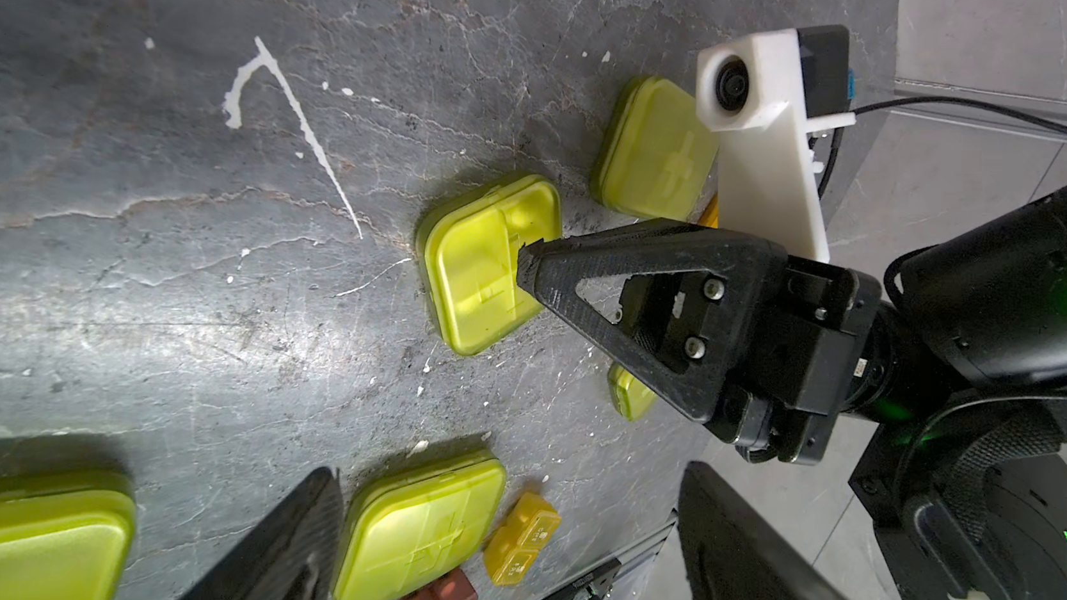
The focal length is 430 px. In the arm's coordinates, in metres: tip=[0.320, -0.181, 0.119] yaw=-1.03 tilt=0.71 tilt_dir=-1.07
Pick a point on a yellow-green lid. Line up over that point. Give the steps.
Yellow-green lid: at (418, 520)
Spot straight below the gripper: (333, 289)
Error right in the image ≈ 0.012 m
Error up in the image ≈ -0.129 m
Image right, in the arm's axes = (cos(yaw), sin(yaw)) = (cos(-1.03), sin(-1.03)) = (0.515, -0.857)
Image up, in the arm's axes = (-sin(yaw), cos(yaw)) = (0.857, 0.515)
Move = error right * image right + error up * image up = 0.012 * (0.515, -0.857) + (-0.129) * (0.857, 0.515) = (-0.104, -0.077) m
New position = tip + move = (0.320, -0.181) + (-0.104, -0.077) = (0.216, -0.258) m
Distance to move = sqrt((-0.104)^2 + (-0.077)^2) = 0.129 m
Lined up to begin with (within 0.02 m)? 0.129 >= 0.02, so no
